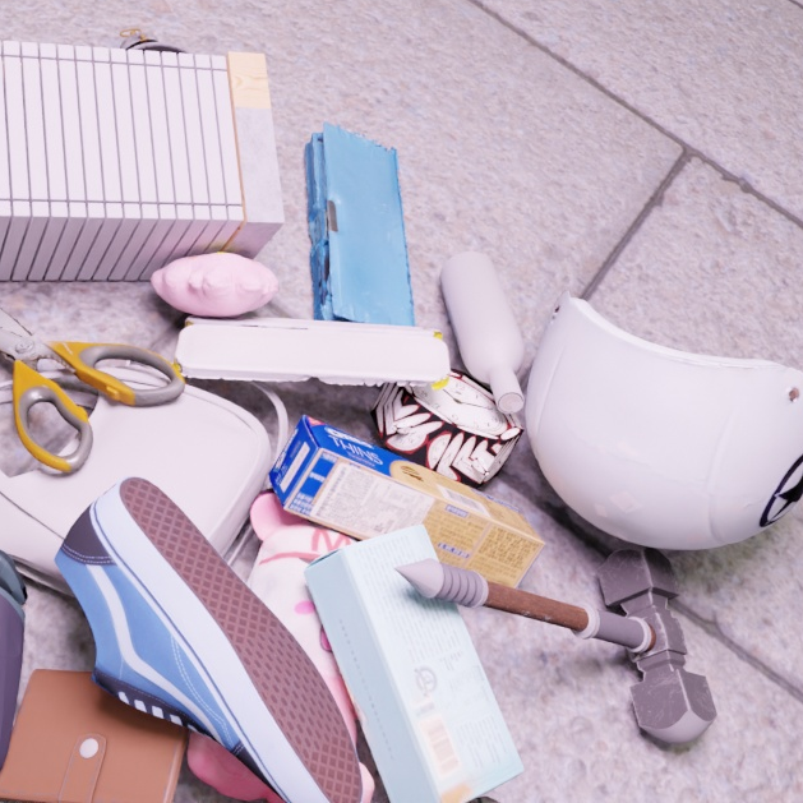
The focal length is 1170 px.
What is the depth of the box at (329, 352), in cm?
91.9
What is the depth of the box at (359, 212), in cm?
106.0
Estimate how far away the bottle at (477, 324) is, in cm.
98.5
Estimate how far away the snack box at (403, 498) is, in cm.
86.0
